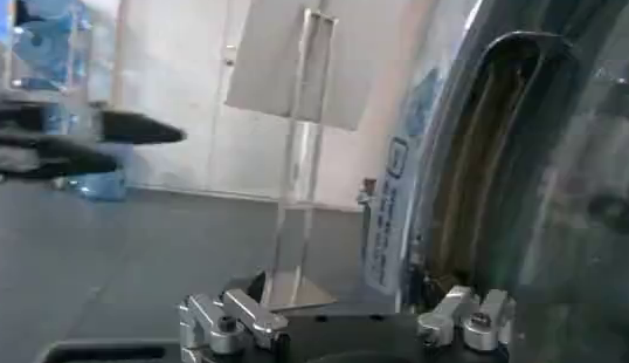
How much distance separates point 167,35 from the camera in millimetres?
3935

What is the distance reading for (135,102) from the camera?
13.067 ft

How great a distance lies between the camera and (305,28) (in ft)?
5.141

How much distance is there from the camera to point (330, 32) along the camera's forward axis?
1636mm

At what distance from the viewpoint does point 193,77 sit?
3.985 metres
